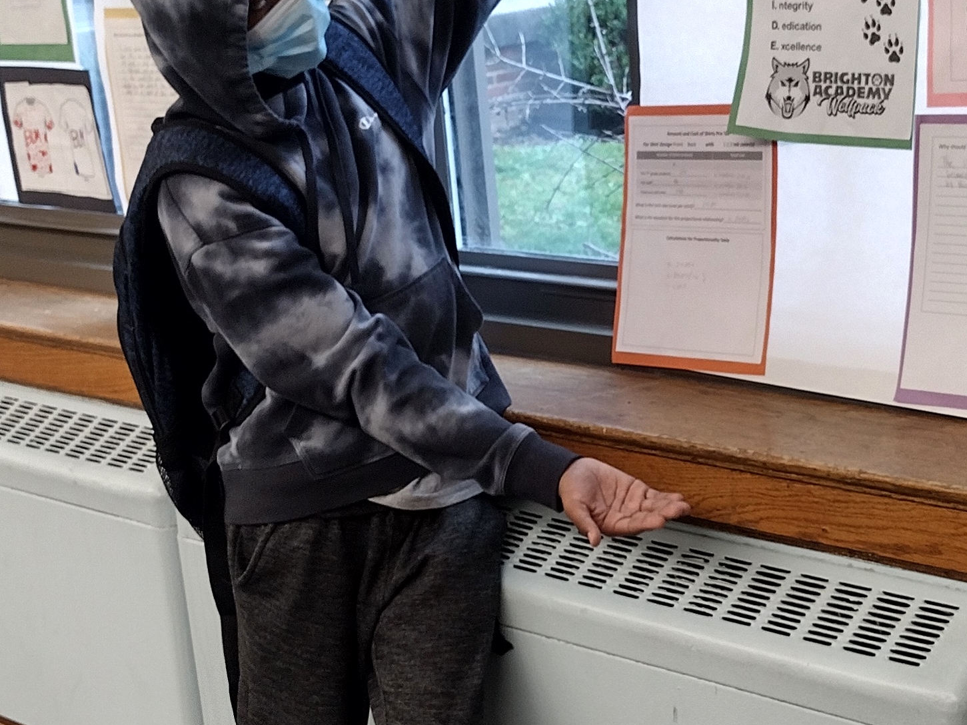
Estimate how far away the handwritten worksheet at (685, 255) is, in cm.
190.4
